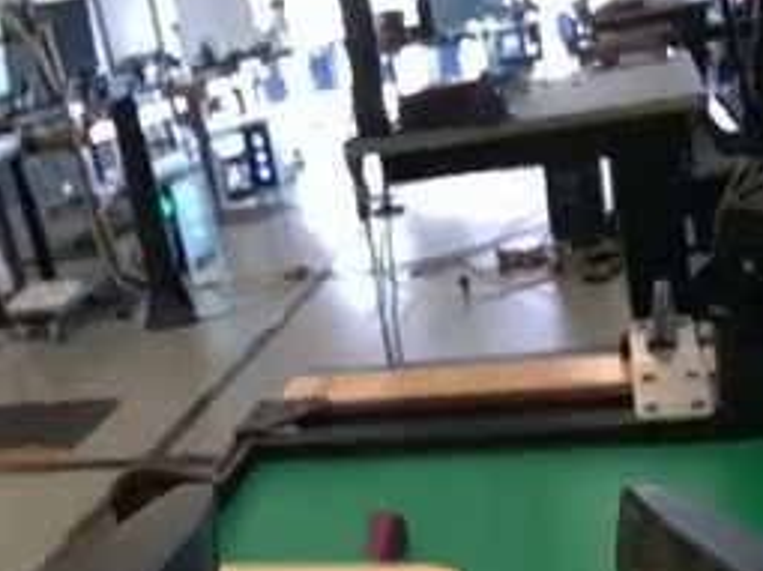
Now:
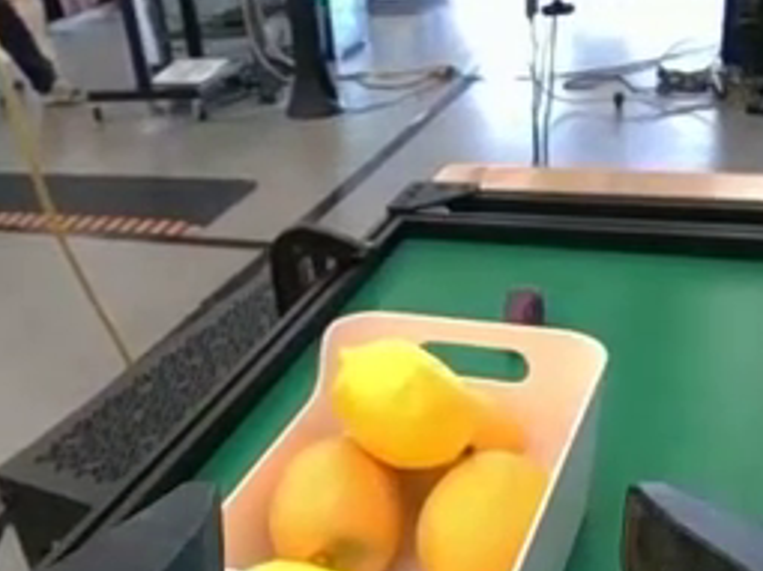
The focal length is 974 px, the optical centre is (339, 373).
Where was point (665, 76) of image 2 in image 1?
[504, 256]
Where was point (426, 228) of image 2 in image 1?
[277, 450]
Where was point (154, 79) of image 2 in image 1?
[8, 306]
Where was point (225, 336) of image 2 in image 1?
out of view
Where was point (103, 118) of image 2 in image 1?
out of view
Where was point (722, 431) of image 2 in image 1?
out of view
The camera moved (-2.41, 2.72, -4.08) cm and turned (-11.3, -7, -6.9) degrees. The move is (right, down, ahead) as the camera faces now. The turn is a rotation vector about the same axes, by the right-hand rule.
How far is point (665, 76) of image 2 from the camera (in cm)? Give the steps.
Match in image 1: (504, 256)
Lens distortion: small
With the camera's turn undone = (504, 256) rotated by (11.3, 7, 6.9) degrees = (666, 77)
Parallax in x = 666 - 665 = 1 px, too small to triangulate
Depth: about 353.7 cm
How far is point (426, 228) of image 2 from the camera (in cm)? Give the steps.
Match in image 1: (277, 450)
Lens distortion: small
With the camera's turn undone = (277, 450) rotated by (11.3, 7, 6.9) degrees = (399, 257)
Parallax in y = 257 - 228 = 29 px
Pixels from centre = 257 - 373 = -116 px
Depth = (focal length * move down - pixels from centre * move ahead) / parallax = (974 * 2.72 - (-116) * (-4.08)) / 29 = (2649.28 - 473.28) / 29 = 2176 / 29 = 75.0 cm
